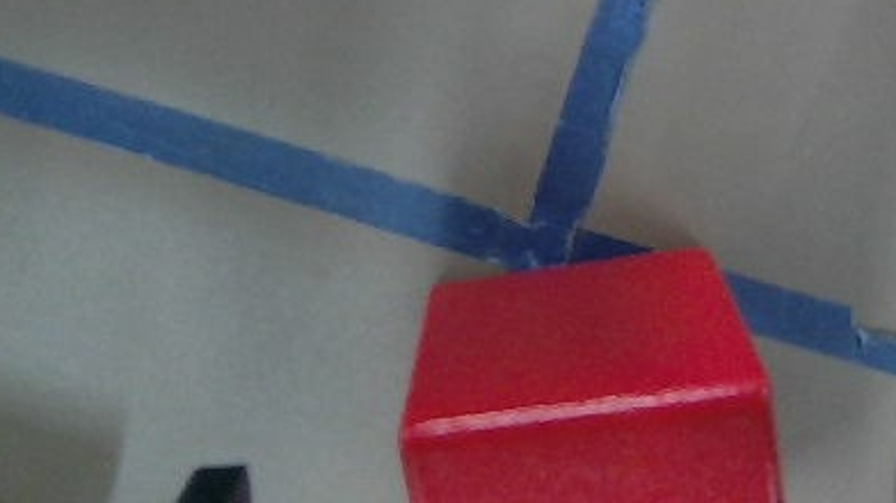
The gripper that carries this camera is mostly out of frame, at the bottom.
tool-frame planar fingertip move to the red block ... right 0.2 centimeters, then up 1.3 centimeters
